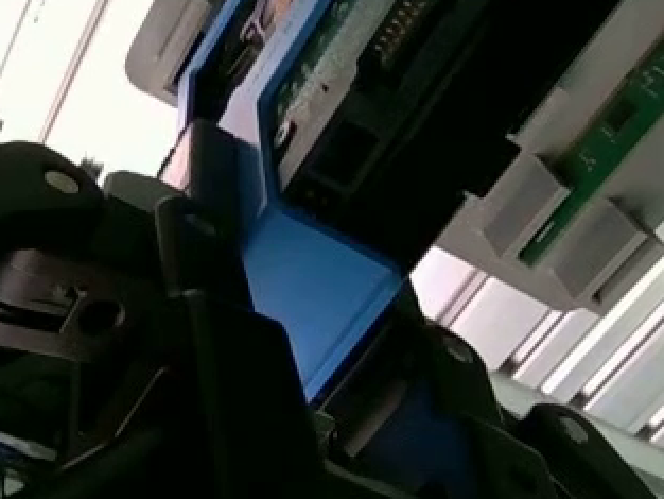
In camera coordinates, the surface at 391,423 has a depth of 0.123 m.
In camera coordinates, the surface at 469,461 has a depth of 0.099 m.
The surface at 558,170 sits 0.317 m from the camera.
Measured from the camera, the closer of the surface at 219,160 and the surface at 41,64 is the surface at 219,160.
Seen from the camera, the surface at 552,281 lies further off than the surface at 323,156 by about 0.227 m.
Taking depth into account, the surface at 323,156 and the surface at 219,160 are 0.029 m apart.
